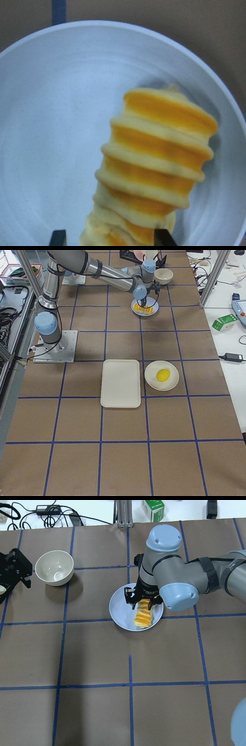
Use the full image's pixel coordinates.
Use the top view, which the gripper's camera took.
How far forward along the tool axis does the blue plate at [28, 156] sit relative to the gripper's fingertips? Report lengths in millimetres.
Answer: 54 millimetres.
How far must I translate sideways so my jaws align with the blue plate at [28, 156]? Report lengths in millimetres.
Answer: I'd say 58 millimetres left.
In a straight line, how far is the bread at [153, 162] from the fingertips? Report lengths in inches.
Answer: Approximately 2.1 inches.
